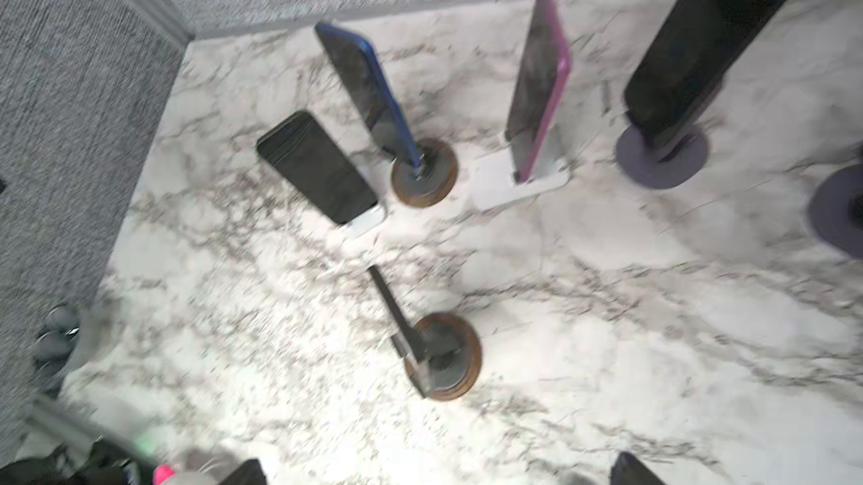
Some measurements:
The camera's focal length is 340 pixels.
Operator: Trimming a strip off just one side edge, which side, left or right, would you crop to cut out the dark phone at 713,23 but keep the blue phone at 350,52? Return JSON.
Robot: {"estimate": "right"}
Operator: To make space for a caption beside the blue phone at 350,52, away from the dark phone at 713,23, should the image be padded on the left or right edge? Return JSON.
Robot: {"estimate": "left"}
